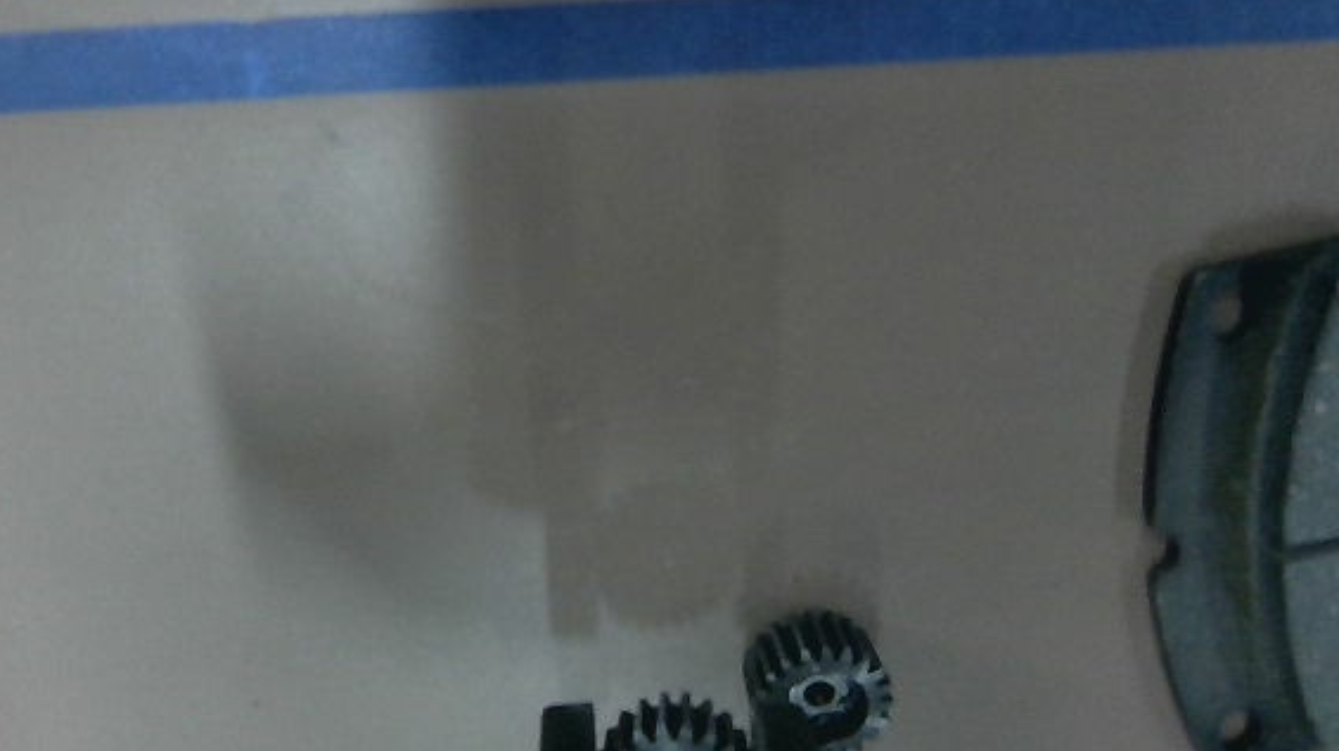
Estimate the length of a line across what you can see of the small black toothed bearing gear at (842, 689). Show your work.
Actual size ≈ 2.3 cm
Opposite edges: (763, 633), (886, 720)
Size in the image = √((886 - 763)² + (720 - 633)²) = 151 px
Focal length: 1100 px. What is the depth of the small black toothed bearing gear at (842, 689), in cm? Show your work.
Depth = focal length · actual size / size in the image = 1100 · 2.3 / 151 = 16.8 cm
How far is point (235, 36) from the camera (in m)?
0.143
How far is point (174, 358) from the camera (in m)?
0.158
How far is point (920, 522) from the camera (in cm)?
17.3
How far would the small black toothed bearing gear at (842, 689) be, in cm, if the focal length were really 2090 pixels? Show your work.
Depth = focal length · actual size / size in the image = 2090 · 2.3 / 151 = 31.8 cm
